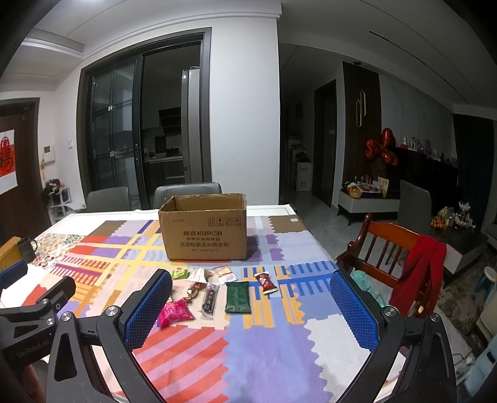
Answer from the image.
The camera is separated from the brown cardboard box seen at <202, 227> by 48 centimeters.
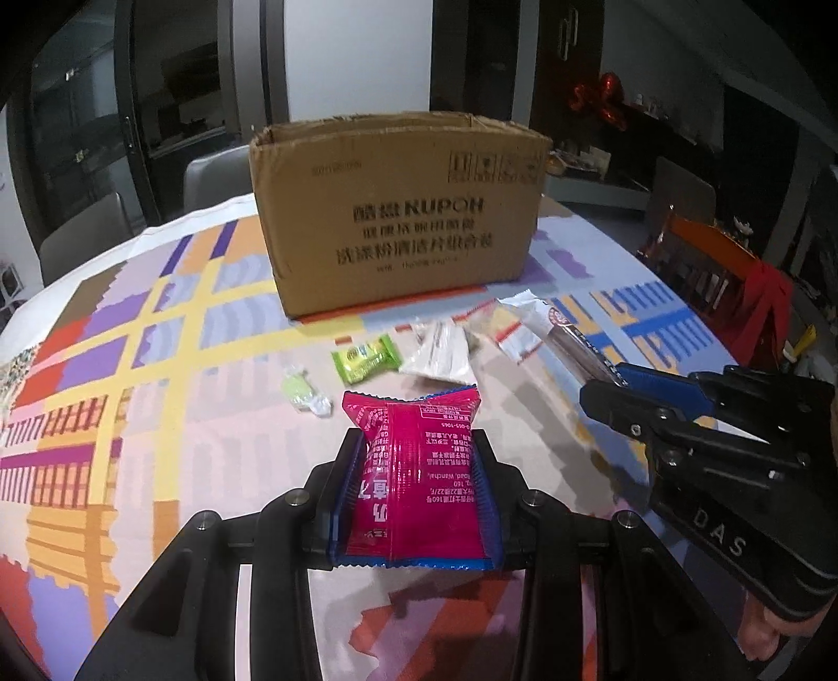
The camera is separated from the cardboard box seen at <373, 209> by 21 centimeters.
